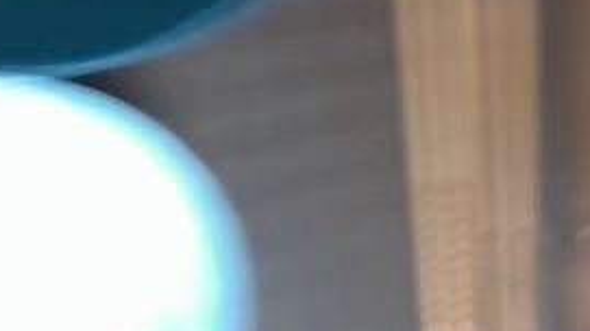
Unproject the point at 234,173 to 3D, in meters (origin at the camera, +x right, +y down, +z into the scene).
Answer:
(-0.019, 0.003, 0.233)

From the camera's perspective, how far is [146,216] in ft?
0.594

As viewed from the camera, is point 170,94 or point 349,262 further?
point 349,262

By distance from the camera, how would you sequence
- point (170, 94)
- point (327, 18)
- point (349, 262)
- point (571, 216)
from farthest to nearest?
point (571, 216) > point (349, 262) > point (327, 18) > point (170, 94)

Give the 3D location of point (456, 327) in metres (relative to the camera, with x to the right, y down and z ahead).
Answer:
(0.069, 0.070, 0.297)

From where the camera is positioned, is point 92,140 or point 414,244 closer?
point 92,140

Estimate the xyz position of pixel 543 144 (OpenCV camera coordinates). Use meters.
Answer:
(0.109, -0.009, 0.302)

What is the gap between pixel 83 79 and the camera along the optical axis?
0.672 feet

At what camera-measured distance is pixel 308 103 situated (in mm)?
242

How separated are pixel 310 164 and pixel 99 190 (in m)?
0.083

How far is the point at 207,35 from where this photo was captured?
220 mm

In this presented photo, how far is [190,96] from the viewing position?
8.68 inches

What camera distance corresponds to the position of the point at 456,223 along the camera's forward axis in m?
0.285

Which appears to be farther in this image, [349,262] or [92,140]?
[349,262]

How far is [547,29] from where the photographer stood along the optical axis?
0.953ft

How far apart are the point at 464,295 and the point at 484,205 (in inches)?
1.55

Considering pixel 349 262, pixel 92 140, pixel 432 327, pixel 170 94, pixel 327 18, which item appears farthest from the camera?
pixel 432 327

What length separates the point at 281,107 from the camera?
0.777ft

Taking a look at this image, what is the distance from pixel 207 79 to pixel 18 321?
0.287ft

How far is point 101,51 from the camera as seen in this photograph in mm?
159

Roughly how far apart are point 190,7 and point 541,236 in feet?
0.688

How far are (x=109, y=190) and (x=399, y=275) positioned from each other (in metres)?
0.135

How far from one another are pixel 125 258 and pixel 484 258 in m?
0.161
